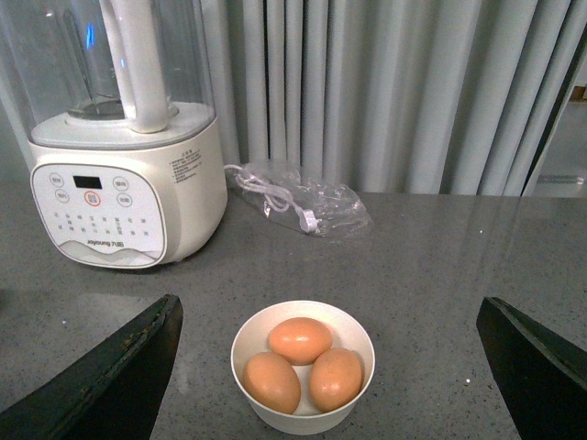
The extra depth of the spot at (53, 292) over the spot at (469, 426) is 134 mm.
The extra depth of the spot at (149, 289) over the white bowl at (303, 365) is 114 mm.
The extra depth of the spot at (285, 193) over the spot at (166, 139) is 218 mm.
The spot at (205, 268) has a depth from the camera of 472 mm.
The spot at (166, 139) and the white bowl at (303, 365) are 263 mm apart.
The distance from the camera to the spot at (164, 356) is 89 mm.
